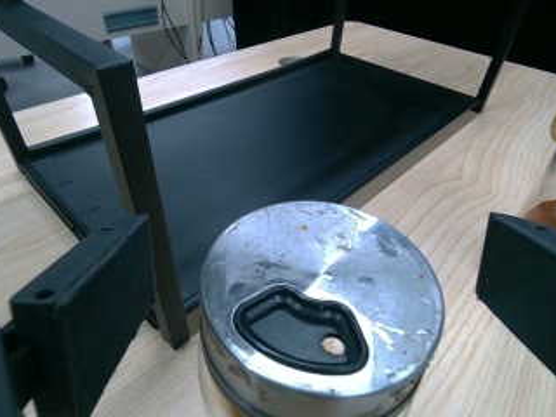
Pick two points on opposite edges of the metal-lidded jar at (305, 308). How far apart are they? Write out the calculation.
Real size ≈ 5.7 cm
Edges: (201, 307), (441, 311)
Size in the image = sqrt((441 - 201)^2 + (311 - 307)^2) = 240 px
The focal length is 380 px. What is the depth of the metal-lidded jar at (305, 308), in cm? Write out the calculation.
Distance from the camera = focal length * real size / size in the image = 380 * 5.7 / 240 = 9.0 cm
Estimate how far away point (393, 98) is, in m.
0.43
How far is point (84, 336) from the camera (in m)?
0.06
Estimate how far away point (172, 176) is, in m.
0.30
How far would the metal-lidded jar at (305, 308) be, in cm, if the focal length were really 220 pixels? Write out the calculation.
Distance from the camera = focal length * real size / size in the image = 220 * 5.7 / 240 = 5.2 cm
